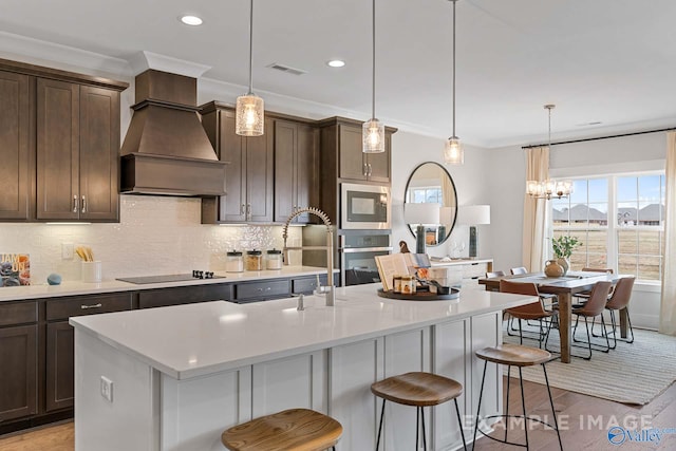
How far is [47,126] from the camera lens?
373cm

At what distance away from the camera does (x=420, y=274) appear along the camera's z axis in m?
3.15

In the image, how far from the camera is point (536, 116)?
21.1ft

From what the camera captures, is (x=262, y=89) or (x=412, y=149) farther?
(x=412, y=149)

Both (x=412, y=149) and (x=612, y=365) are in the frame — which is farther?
(x=412, y=149)

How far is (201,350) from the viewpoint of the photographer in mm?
1820

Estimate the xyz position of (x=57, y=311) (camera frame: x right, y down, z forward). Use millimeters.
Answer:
(-1911, 583, 3506)

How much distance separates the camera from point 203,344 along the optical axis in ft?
6.24

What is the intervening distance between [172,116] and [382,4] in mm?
2040

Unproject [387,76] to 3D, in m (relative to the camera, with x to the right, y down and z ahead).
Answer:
(0.45, -1.37, 4.73)

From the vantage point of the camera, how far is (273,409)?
6.95ft

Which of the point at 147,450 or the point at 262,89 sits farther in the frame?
the point at 262,89

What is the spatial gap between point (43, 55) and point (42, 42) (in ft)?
0.39

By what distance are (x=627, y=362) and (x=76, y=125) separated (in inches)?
211

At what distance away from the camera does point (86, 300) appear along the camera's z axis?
11.9 ft

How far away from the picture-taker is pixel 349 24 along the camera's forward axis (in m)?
3.55

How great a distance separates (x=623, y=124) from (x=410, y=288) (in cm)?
534

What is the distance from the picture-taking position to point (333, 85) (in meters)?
5.01

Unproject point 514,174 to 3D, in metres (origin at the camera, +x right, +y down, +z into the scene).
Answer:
(2.76, -0.79, 8.02)

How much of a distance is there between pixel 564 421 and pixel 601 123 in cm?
460

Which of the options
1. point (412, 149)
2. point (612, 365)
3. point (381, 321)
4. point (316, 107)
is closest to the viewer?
point (381, 321)

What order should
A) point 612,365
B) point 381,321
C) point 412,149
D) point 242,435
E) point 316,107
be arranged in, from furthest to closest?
point 412,149 > point 316,107 > point 612,365 > point 381,321 > point 242,435

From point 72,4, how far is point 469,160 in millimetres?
6033
